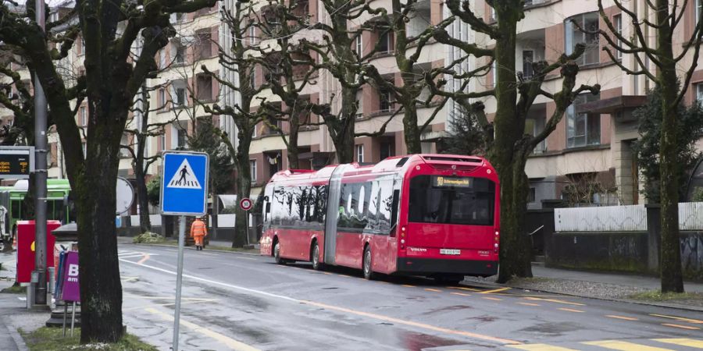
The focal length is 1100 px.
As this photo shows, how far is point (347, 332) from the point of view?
15.6m

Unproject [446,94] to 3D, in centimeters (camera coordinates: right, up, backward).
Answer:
(238, 203, -2775)

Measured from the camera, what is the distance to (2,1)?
1619cm

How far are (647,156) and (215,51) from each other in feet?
142

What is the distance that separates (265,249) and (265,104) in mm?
7594

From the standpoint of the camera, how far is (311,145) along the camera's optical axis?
215 feet

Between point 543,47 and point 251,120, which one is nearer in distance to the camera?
point 543,47

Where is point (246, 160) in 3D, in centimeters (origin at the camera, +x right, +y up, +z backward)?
(-490, 71, -5150)

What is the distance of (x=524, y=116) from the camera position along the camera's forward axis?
27344 millimetres

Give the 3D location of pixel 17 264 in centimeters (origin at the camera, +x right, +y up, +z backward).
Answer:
(-711, -191, -2353)

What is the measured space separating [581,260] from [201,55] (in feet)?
131

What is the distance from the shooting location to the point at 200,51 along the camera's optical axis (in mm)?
65688

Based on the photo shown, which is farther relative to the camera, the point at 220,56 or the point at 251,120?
the point at 251,120

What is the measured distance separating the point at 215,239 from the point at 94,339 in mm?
53128

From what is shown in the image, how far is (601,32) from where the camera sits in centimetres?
2128

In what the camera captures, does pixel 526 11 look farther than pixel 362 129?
No

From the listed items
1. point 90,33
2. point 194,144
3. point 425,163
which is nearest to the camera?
point 90,33

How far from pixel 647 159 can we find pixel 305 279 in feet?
40.9

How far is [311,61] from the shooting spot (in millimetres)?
38281

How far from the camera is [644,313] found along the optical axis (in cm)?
1861

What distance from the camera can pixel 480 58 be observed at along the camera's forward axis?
49.4 m

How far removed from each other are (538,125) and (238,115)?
44.0ft

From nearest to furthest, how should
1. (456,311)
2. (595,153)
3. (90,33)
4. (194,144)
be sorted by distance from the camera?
(90,33)
(456,311)
(595,153)
(194,144)
